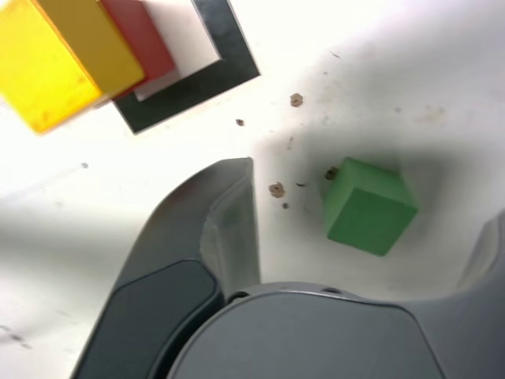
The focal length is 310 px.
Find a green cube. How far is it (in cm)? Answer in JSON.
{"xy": [368, 208], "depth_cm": 17.4}
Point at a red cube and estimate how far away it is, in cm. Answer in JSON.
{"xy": [142, 35], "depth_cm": 16.0}
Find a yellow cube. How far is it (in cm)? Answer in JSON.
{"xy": [58, 55], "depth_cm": 11.6}
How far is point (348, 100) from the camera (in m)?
0.18
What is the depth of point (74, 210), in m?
0.26
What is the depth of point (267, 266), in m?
0.26
